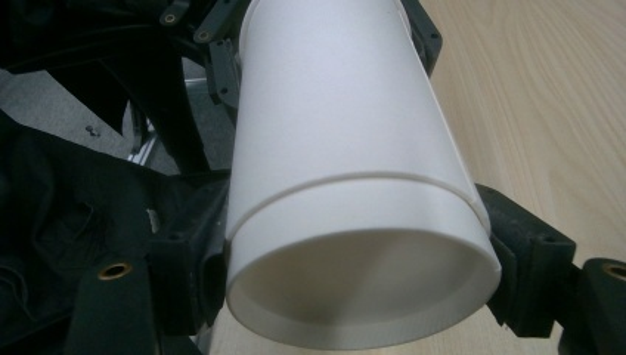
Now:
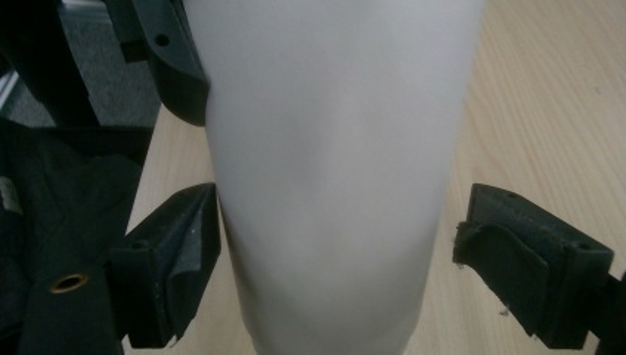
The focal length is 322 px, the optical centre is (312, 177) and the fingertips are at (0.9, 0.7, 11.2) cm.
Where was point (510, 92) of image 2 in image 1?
[590, 94]
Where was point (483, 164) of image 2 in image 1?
[561, 167]
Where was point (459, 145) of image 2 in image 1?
[532, 150]
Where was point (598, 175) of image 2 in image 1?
out of view
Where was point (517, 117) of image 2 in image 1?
[601, 117]
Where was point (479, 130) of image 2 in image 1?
[554, 134]
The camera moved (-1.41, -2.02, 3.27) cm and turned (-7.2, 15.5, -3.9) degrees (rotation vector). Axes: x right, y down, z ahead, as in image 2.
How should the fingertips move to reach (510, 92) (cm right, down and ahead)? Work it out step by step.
In image 1: (590, 94)
Lens distortion: small
With the camera's turn undone = (590, 94) rotated by (7.2, -15.5, 3.9) degrees = (476, 81)
Shift in x = 476 - 510 = -34 px
Pixels from centre = 476 - 312 = 164 px
Depth = (focal length * move right - pixels from centre * move ahead) / shift = (322 * (-1.41) - 164 * 3.27) / (-34) = (-454.02 - 536.28) / (-34) = -990.3 / (-34) = 29.1 cm
Right of the camera = (x - centre x) * depth / focal length = (510 - 312) * 29.1 / 322 = 17.9 cm
Down from the camera = (y - centre y) * depth / focal length = (92 - 177) * 29.1 / 322 = -7.7 cm
Offset = (right, down, depth) - fingertips = (17.9, -7.7, 29.1) - (0.9, 0.7, 11.2) = (17.0, -8.4, 17.9) cm
Would the fingertips close on that exact spot? no
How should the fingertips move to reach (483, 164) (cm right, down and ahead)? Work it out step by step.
In image 1: (561, 167)
Lens distortion: small
With the camera's turn undone = (561, 167) rotated by (7.2, -15.5, 3.9) degrees = (446, 142)
Shift in x = 446 - 483 = -37 px
Pixels from centre = 446 - 312 = 134 px
Depth = (focal length * move right - pixels from centre * move ahead) / shift = (322 * (-1.41) - 134 * 3.27) / (-37) = (-454.02 - 438.18) / (-37) = -892.2 / (-37) = 24.1 cm
Right of the camera = (x - centre x) * depth / focal length = (483 - 312) * 24.1 / 322 = 12.8 cm
Down from the camera = (y - centre y) * depth / focal length = (164 - 177) * 24.1 / 322 = -1.0 cm
Offset = (right, down, depth) - fingertips = (12.8, -1.0, 24.1) - (0.9, 0.7, 11.2) = (11.9, -1.7, 12.9) cm
Would the fingertips close on that exact spot? no
